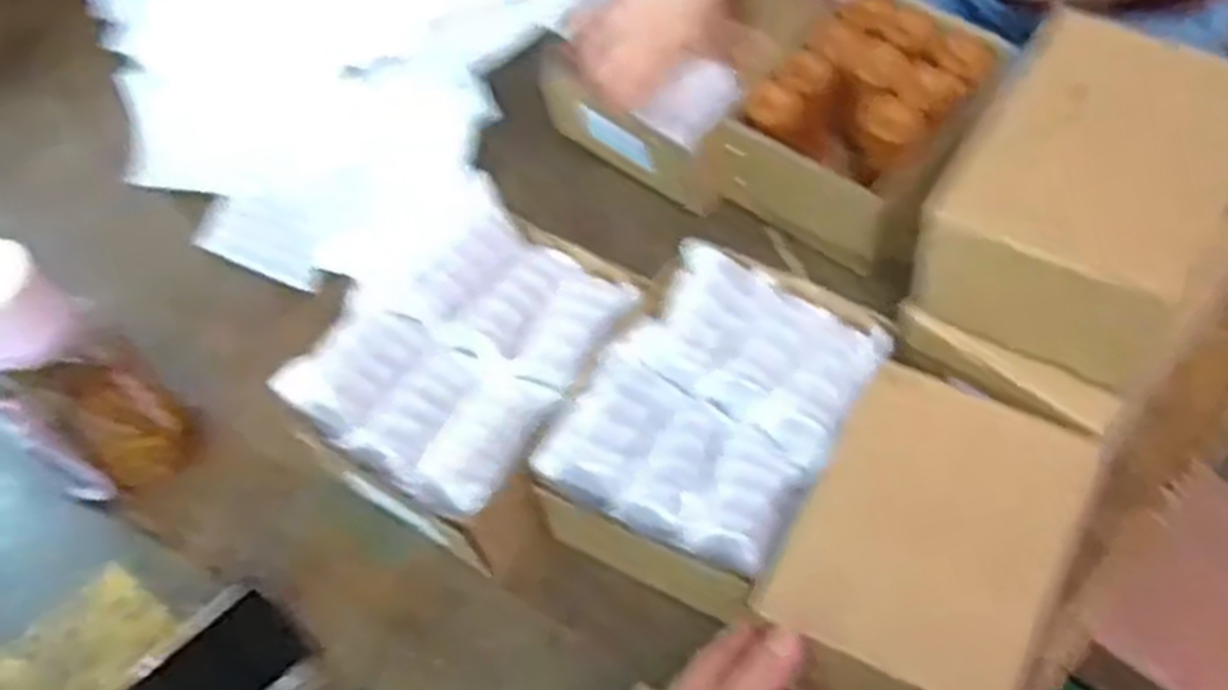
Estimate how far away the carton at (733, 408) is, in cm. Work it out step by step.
Edge pixels: (784, 279), (616, 570)
Actual size ≈ 21.9 cm
Size in pixels = √((784 − 616)² + (570 − 279)²) = 336 px
Focal length ≈ 1110 px
Distance = focal length × actual size ÷ size in pixels = 1110 × 21.9 ÷ 336 = 72.3 cm
